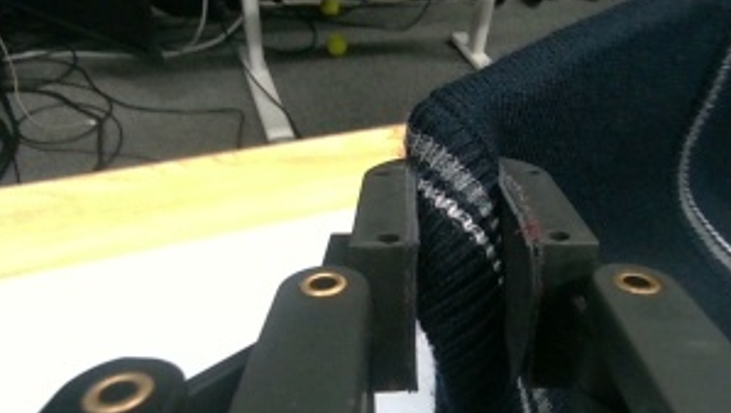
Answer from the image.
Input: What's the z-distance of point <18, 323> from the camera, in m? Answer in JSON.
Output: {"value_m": 0.272}
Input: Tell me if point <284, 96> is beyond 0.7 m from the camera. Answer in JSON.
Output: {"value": true}
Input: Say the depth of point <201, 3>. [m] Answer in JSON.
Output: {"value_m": 1.687}
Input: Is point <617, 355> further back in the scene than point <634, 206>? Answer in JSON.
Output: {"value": false}
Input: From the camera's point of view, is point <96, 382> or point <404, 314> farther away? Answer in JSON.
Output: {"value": "point <404, 314>"}
